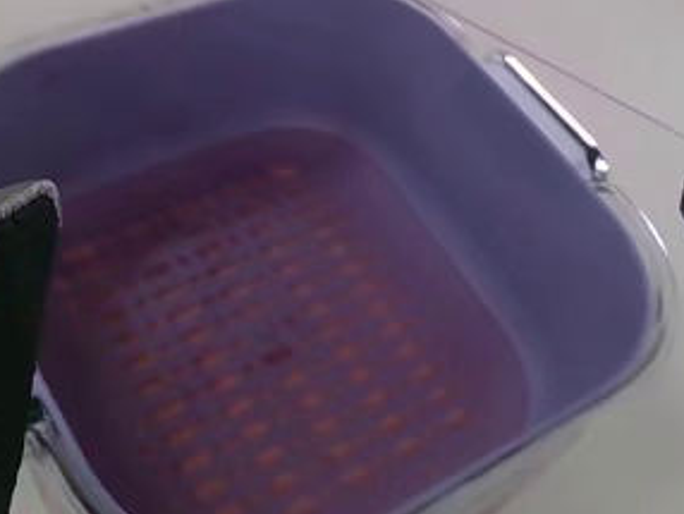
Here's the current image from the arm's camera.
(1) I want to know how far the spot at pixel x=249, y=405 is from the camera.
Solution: about 25.3 centimetres
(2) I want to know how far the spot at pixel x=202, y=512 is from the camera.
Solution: about 23.5 centimetres
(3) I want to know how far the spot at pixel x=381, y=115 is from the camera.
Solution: about 28.7 centimetres
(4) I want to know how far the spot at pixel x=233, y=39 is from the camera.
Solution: about 25.7 centimetres
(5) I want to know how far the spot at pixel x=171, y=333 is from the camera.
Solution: about 25.9 centimetres
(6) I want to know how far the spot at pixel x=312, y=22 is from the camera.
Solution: about 26.5 centimetres
